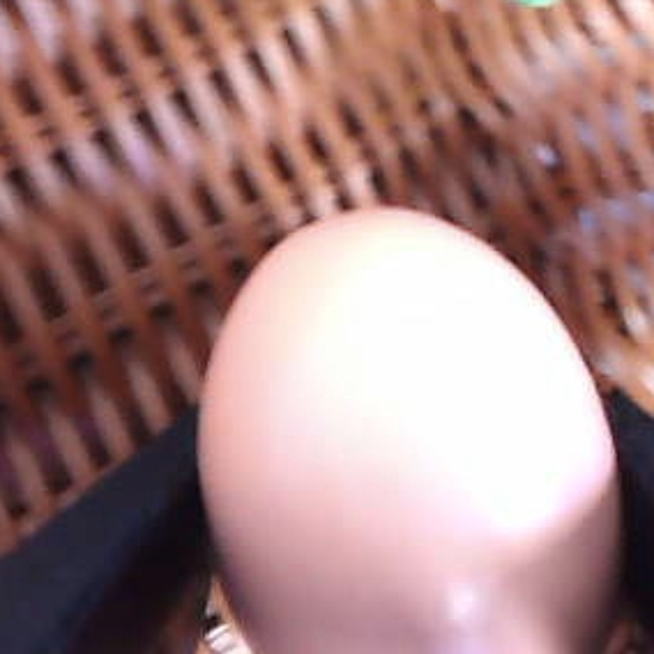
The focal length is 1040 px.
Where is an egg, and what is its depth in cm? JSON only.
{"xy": [411, 475], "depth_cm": 8.9}
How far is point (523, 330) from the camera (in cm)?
10.1
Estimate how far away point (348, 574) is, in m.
0.087
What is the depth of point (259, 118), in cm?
13.7
